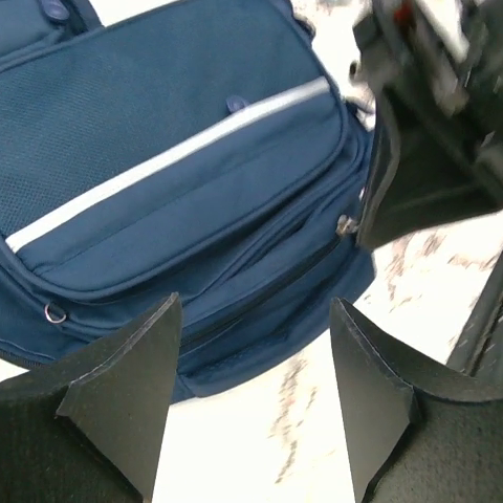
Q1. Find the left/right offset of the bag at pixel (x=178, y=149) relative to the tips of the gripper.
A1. left 5.1 centimeters

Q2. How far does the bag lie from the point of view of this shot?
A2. ~24.9 centimeters

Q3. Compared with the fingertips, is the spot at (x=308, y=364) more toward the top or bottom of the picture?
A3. bottom

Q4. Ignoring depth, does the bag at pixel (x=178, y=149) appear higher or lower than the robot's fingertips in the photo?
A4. higher

